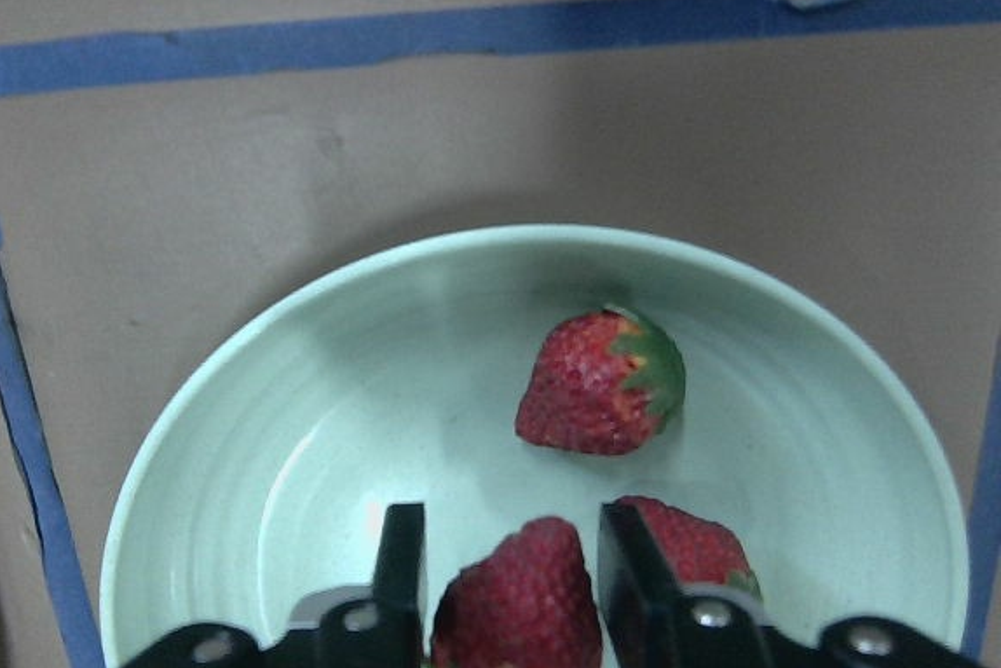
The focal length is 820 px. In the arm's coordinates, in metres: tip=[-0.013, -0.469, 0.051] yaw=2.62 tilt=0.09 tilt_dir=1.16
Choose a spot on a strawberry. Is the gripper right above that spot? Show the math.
Strawberry: pixel (515, 633)
Where the gripper would land: (515, 557)
Offset right in the image ≈ 0.000 m
Offset up in the image ≈ -0.009 m
Image right, in the arm's axes = (cos(yaw), sin(yaw)) = (cos(2.62), sin(2.62)) = (-0.867, 0.498)
Image up, in the arm's axes = (-sin(yaw), cos(yaw)) = (-0.498, -0.867)
Move = offset right × image right + offset up × image up = 0.000 × (-0.867, 0.498) + (-0.009) × (-0.498, -0.867) = (0.004, 0.008) m
New position = tip + move = (-0.013, -0.469) + (0.004, 0.008) = (-0.009, -0.461) m
Distance to move = √(0.004² + 0.008²) = 0.009 m
Lined up (within 0.02 m)? 0.009 < 0.02, so yes
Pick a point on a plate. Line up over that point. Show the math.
Plate: pixel (370, 389)
Where the gripper would land: (515, 557)
Offset right in the image ≈ -0.030 m
Offset up in the image ≈ 0.023 m
Image right, in the arm's axes = (cos(yaw), sin(yaw)) = (cos(2.62), sin(2.62)) = (-0.867, 0.498)
Image up, in the arm's axes = (-sin(yaw), cos(yaw)) = (-0.498, -0.867)
Move = offset right × image right + offset up × image up = -0.030 × (-0.867, 0.498) + 0.023 × (-0.498, -0.867) = (0.015, -0.035) m
New position = tip + move = (-0.013, -0.469) + (0.015, -0.035) = (0.002, -0.504) m
Distance to move = √(0.015² + (-0.035)²) = 0.038 m
Lined up to begin with (within 0.02 m)? 0.038 ≥ 0.02, so no
